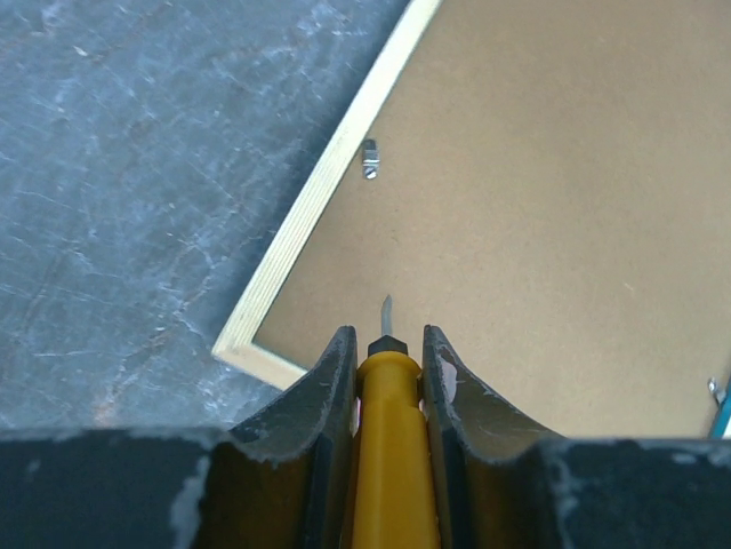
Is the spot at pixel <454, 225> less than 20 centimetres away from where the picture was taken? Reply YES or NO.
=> NO
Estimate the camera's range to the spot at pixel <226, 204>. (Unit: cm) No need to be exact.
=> Maybe 28 centimetres.
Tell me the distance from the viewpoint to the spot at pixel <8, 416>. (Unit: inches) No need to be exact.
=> Depth: 10 inches.
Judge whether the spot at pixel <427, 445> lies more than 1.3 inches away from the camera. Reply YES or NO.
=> YES
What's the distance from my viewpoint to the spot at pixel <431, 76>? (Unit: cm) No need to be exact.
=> The camera is 30 centimetres from the spot at pixel <431, 76>.
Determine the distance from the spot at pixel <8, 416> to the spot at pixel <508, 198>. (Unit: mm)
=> They're about 297 millimetres apart.
